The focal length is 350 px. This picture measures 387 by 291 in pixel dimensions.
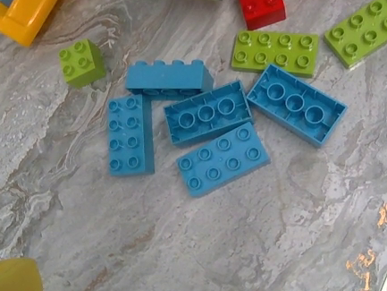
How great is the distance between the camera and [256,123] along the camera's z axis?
0.273 m

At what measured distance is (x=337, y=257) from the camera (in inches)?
9.40

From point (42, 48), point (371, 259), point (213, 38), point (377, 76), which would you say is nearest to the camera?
point (371, 259)

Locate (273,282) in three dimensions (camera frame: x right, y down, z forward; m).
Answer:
(0.058, 0.098, 0.248)

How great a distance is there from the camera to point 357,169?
24.5 centimetres

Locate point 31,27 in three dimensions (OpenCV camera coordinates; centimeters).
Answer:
(-14.6, -10.7, 32.1)

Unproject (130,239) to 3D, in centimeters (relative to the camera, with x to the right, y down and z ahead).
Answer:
(-5.1, 7.6, 28.7)

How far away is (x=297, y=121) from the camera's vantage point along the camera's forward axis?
0.831 ft

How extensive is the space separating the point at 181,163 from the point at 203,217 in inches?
1.82

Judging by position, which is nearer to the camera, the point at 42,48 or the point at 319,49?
the point at 319,49

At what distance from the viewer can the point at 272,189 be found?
0.855 ft

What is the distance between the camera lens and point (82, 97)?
327mm

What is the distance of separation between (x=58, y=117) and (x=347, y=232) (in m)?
0.265

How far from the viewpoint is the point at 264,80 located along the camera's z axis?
0.856 feet

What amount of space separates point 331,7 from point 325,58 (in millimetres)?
42

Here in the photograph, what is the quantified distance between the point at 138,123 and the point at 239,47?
0.101 metres

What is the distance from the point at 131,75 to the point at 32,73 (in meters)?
0.132

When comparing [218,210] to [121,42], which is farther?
[121,42]

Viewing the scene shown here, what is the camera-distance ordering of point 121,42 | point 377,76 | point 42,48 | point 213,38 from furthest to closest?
point 42,48 → point 121,42 → point 213,38 → point 377,76

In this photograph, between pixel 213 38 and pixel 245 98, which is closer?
pixel 245 98

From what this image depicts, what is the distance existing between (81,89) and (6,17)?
0.287 feet

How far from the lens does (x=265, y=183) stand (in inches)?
10.35

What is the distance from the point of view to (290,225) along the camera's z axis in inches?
9.92
